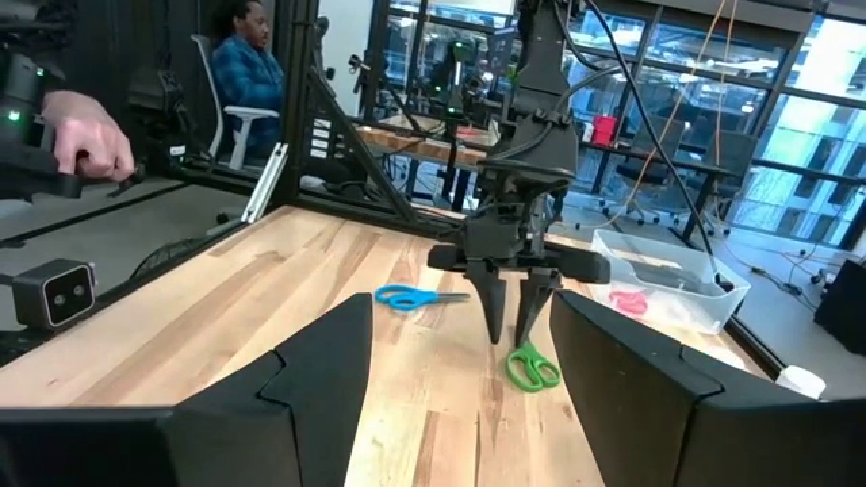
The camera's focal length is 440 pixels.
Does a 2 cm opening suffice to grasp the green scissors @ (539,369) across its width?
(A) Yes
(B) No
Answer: (B)
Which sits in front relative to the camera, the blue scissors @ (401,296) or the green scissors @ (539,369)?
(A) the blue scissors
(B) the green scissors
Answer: (B)
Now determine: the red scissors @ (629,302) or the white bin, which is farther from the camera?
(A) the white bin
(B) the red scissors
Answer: (A)
